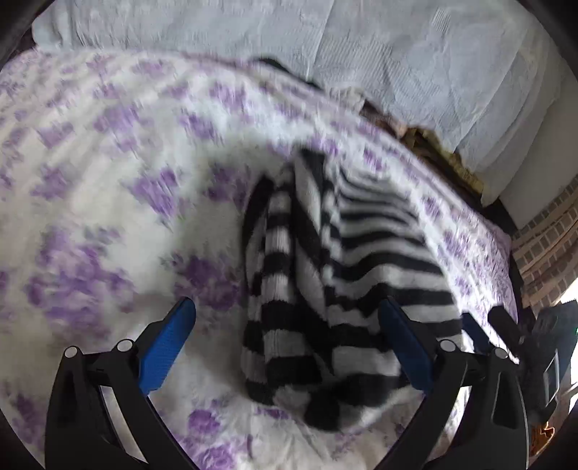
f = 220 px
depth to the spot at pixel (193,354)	10.3 centimeters
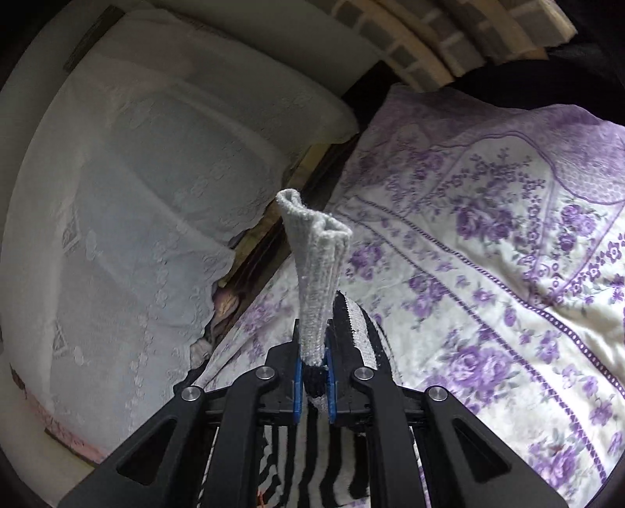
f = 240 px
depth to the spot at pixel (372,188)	28.3 centimeters
